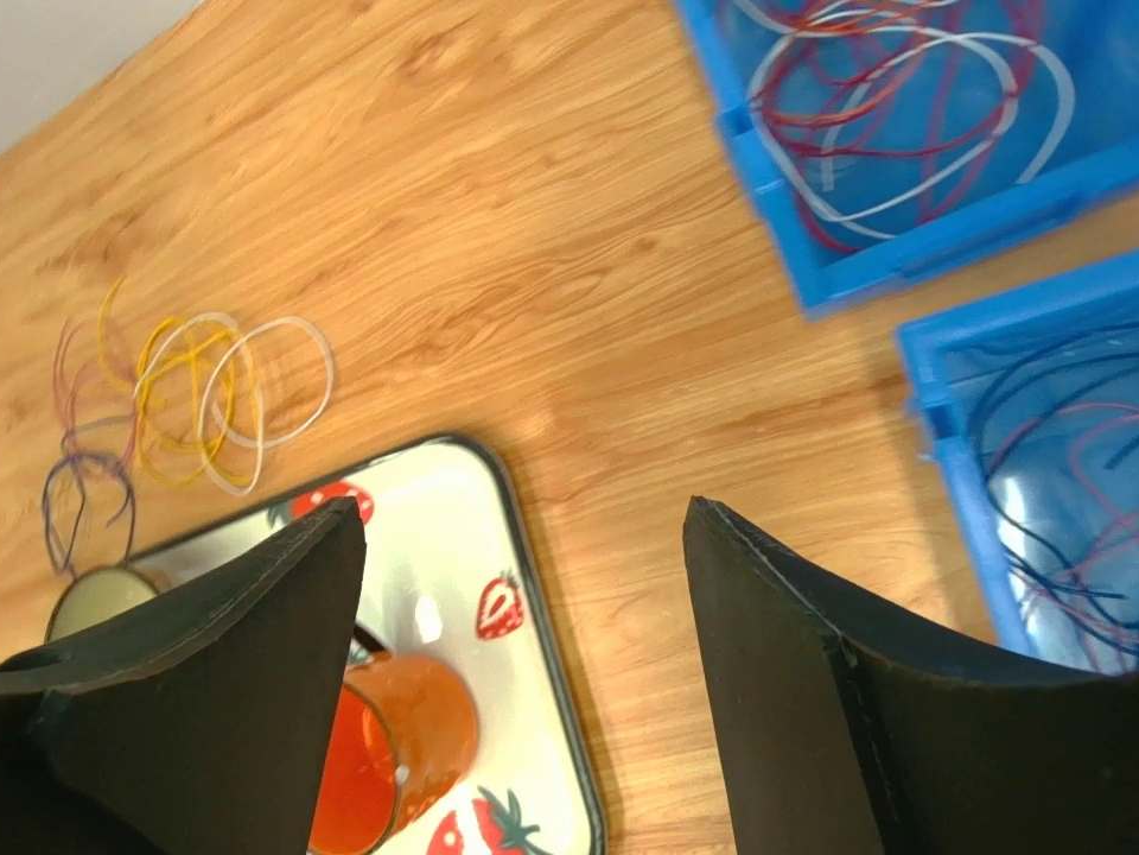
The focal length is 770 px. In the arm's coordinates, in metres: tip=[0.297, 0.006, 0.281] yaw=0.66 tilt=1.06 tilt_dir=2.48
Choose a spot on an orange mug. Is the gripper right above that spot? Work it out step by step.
Orange mug: at (405, 738)
Going straight down, the gripper lands at: (744, 518)
Gap right in the image ≈ -0.153 m
Gap up in the image ≈ -0.105 m
Image right, in the arm's axes = (cos(yaw), sin(yaw)) = (cos(0.66), sin(0.66)) = (0.790, 0.613)
Image up, in the arm's axes = (-sin(yaw), cos(yaw)) = (-0.613, 0.790)
Move = gap right × image right + gap up × image up = -0.153 × (0.790, 0.613) + (-0.105) × (-0.613, 0.790) = (-0.057, -0.177) m
Target = tip + move = (0.297, 0.006) + (-0.057, -0.177) = (0.240, -0.171) m
Distance to move = √((-0.057)² + (-0.177)²) = 0.186 m
Lined up (within 0.02 m)? 0.186 ≥ 0.02, so no
